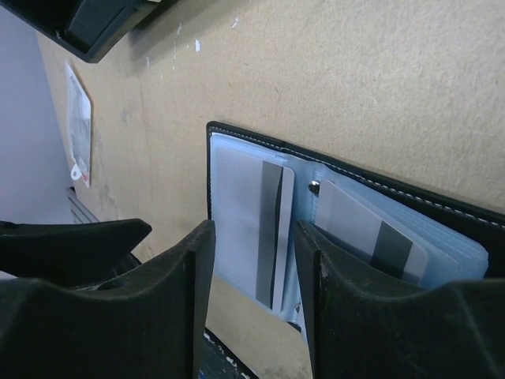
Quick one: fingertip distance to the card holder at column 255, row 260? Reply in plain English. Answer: It's 3.3 centimetres.
